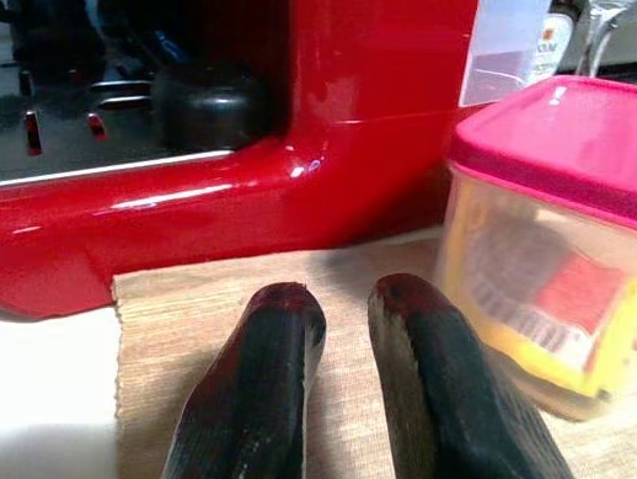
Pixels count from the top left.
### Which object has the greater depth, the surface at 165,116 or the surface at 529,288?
the surface at 165,116

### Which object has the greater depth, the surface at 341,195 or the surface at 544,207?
the surface at 341,195

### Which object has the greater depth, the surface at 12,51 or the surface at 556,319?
the surface at 12,51

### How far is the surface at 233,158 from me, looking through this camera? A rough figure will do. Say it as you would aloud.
eighteen centimetres

